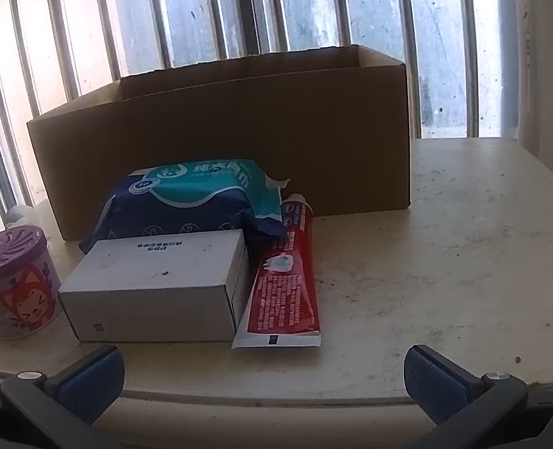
[request] Where in the image do you see a white carton, and how far from the camera (in mm)?
[reply] <157, 285>, 205 mm
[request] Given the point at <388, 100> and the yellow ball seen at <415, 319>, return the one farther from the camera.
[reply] I don't see the yellow ball anywhere in the frame.
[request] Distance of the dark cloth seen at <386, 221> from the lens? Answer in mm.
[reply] This image doesn't seem to have a dark cloth in it.
[request] How far into the scene is the point at <30, 131>, counting from the camera? Answer in mm.
[reply] 304 mm.
[request] Check whether the camera can see a wipes pack. (Y/N)
[reply] Y.
[request] Estimate depth: the point at <89, 397>. Answer in mm.
[reply] 99 mm.
[request] Locate a cardboard box and estimate the distance from the camera (mm).
[reply] <221, 148>, 303 mm
[request] Estimate the camera's range to the toothpaste tube. Answer in mm.
[reply] 229 mm.
